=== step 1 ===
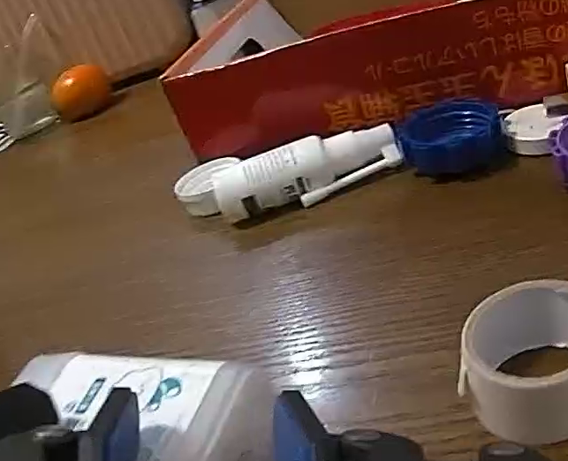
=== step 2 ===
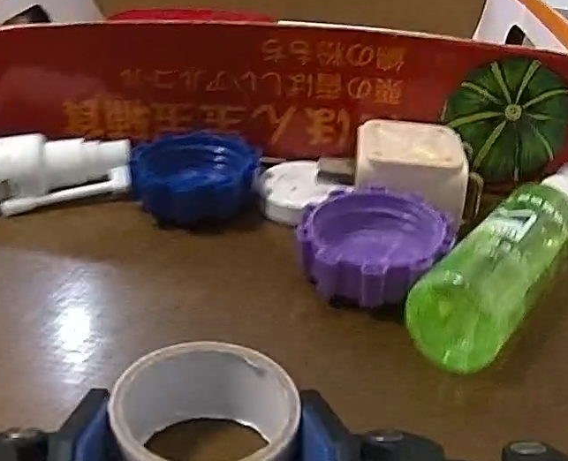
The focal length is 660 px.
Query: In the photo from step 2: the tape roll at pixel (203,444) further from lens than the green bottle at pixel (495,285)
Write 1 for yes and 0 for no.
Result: 0
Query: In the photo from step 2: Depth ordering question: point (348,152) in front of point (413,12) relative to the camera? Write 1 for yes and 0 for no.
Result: 1
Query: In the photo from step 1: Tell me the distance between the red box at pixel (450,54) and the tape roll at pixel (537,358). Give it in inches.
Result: 7.2
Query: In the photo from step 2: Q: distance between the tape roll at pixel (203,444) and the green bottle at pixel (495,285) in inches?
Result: 3.6
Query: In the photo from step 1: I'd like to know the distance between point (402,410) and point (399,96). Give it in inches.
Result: 7.6
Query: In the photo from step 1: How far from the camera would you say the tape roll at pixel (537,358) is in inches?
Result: 7.6
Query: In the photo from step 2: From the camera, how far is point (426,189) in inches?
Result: 9.5
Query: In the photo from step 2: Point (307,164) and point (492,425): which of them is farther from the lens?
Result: point (307,164)
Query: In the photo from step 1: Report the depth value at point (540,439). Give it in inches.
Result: 6.5
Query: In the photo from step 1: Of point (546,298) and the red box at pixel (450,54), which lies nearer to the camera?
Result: point (546,298)
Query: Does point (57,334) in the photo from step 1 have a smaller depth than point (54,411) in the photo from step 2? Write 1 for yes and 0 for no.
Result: 0
